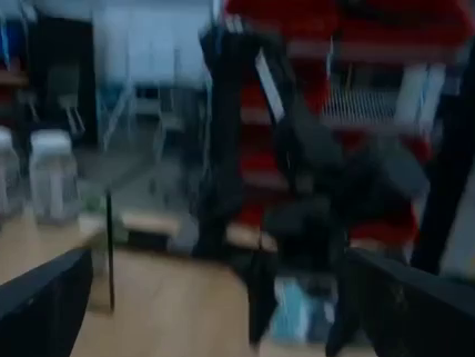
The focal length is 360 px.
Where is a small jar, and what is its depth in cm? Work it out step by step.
Position in the image: (53, 166)
Edges: (50, 134), (58, 224)
Size in the image = √((58 − 50)² + (224 − 134)²) = 90 px
Real size ≈ 11.0 cm
Distance = focal length × real size / size in the image = 360 × 11.0 / 90 = 44.0 cm
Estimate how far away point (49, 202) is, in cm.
43.4
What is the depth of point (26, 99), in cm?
362.6
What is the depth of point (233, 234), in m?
0.74
